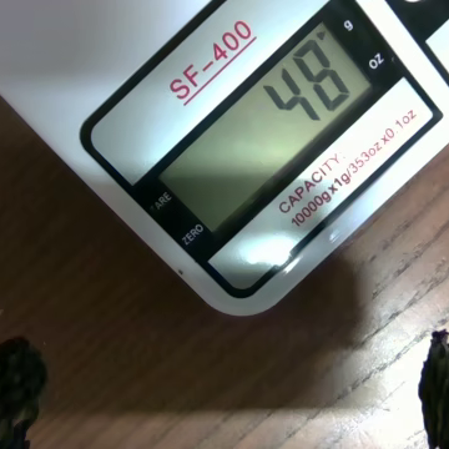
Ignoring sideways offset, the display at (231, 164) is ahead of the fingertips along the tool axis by 0.8 inches.
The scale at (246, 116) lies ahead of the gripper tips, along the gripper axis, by 1.0 inches.
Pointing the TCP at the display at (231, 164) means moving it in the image up.
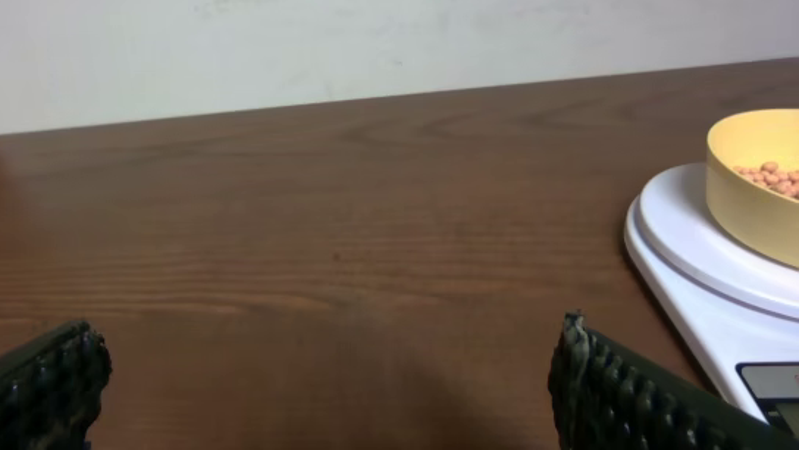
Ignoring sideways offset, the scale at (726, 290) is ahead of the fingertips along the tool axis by 5.2 inches.
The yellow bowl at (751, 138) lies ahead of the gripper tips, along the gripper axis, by 8.5 inches.
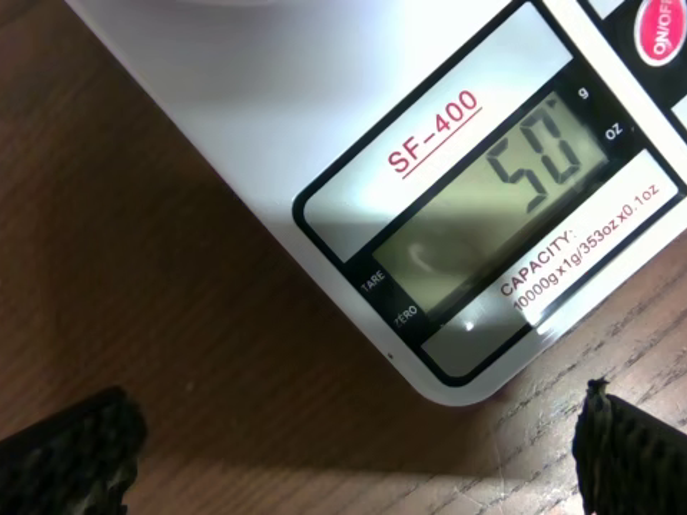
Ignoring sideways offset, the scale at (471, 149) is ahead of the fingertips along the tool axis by 1.1 inches.
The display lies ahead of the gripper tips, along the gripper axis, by 1.0 inches.
